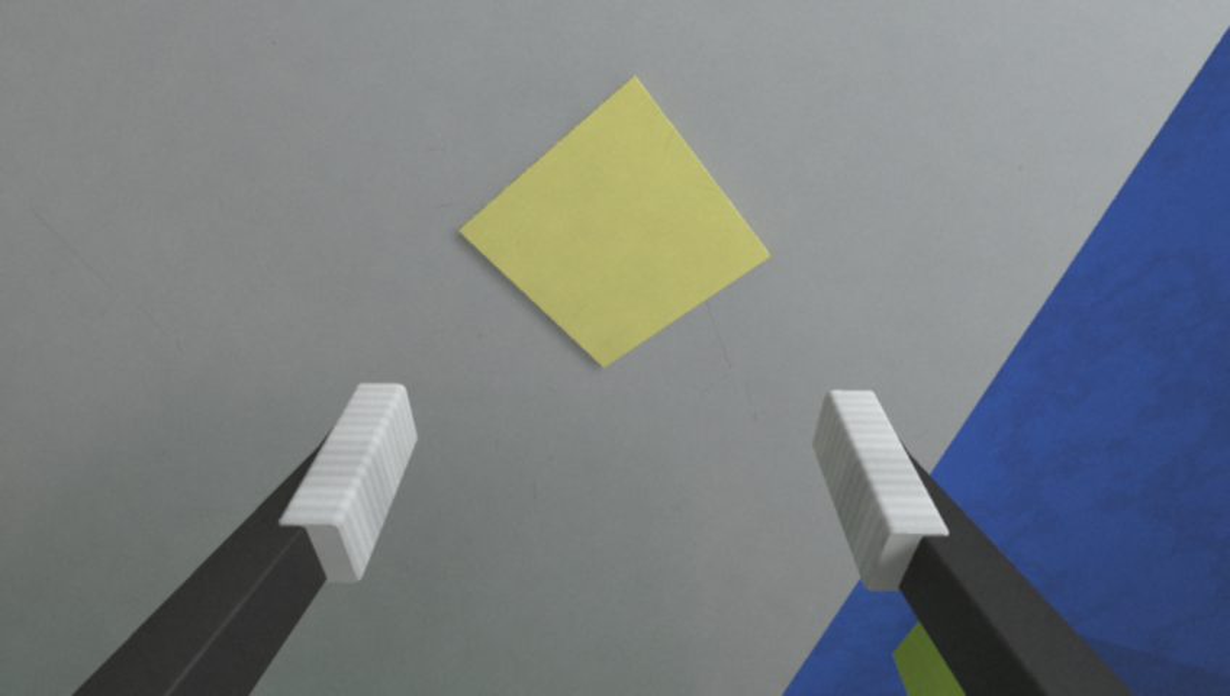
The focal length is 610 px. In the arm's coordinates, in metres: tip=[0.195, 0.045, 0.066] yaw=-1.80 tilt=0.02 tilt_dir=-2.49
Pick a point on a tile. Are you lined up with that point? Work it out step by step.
Tile: pixel (617, 228)
Where the gripper would land: (613, 238)
Gap right in the image ≈ 0.001 m
Gap up in the image ≈ 0.003 m
Image right, in the arm's axes = (cos(yaw), sin(yaw)) = (cos(-1.80), sin(-1.80)) = (-0.227, -0.974)
Image up, in the arm's axes = (-sin(yaw), cos(yaw)) = (0.974, -0.227)
Move = gap right × image right + gap up × image up = 0.001 × (-0.227, -0.974) + 0.003 × (0.974, -0.227) = (0.003, -0.002) m
Goal = tip + move = (0.195, 0.045) + (0.003, -0.002) = (0.198, 0.043) m
Distance to move = √(0.003² + (-0.002)²) = 0.004 m
Lined up (within 0.02 m)? 0.004 < 0.02, so yes
